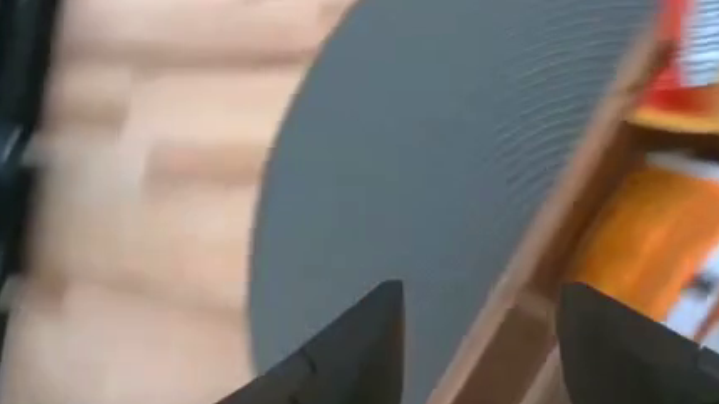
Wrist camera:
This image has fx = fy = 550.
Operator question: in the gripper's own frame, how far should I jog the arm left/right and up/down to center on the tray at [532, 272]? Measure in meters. In gripper coordinates, pointing the fingers straight at the tray at [532, 272] calls for a shift of 0.022 m right and 0.029 m down.
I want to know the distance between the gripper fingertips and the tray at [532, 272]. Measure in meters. Measured at the fingertips, my distance to the tray at [532, 272] is 0.081 m.
